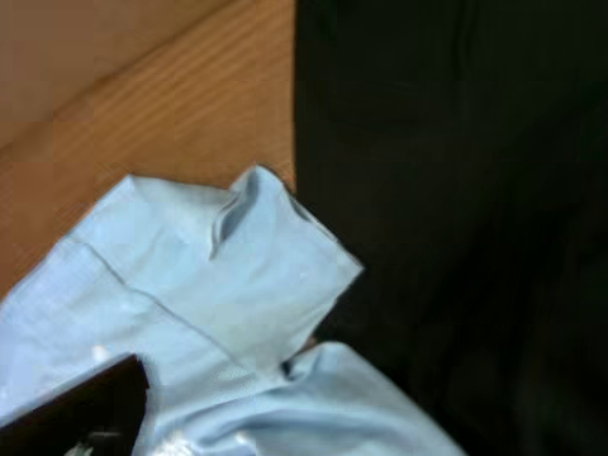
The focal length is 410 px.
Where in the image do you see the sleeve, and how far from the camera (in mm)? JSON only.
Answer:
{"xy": [224, 279], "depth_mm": 309}

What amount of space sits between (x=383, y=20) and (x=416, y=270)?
0.542 feet

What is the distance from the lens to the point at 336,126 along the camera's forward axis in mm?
278

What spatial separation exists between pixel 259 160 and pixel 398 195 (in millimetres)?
104

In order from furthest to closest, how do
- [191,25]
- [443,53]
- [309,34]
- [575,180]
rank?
[191,25]
[309,34]
[443,53]
[575,180]

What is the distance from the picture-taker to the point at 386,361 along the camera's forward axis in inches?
10.49

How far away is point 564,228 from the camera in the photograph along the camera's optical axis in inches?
9.01

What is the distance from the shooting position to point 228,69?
12.09 inches

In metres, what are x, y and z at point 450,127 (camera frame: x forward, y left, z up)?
(0.252, -0.092, 0.063)

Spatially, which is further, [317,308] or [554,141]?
[317,308]

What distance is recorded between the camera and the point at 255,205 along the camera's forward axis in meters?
0.300

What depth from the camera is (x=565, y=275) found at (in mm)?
229

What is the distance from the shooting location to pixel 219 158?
1.017 feet

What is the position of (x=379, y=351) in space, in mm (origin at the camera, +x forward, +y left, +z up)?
(268, -50, -81)

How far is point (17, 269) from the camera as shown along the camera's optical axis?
1.259 ft

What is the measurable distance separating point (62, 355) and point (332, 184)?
0.274 metres

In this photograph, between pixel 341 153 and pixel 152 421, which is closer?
pixel 341 153

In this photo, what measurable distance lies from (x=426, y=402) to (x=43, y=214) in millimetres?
347
